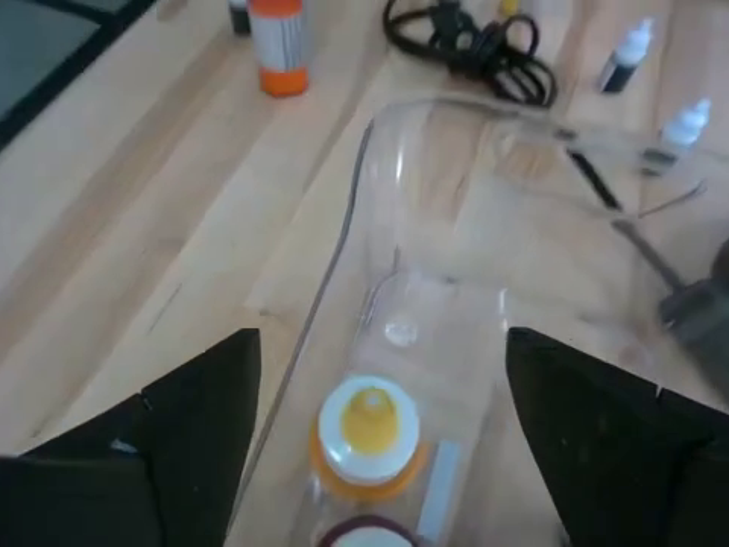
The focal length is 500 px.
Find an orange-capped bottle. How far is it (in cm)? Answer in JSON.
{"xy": [278, 22], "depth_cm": 28.3}
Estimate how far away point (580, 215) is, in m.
0.286
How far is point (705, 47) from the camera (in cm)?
36.3
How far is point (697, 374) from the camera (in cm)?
23.9
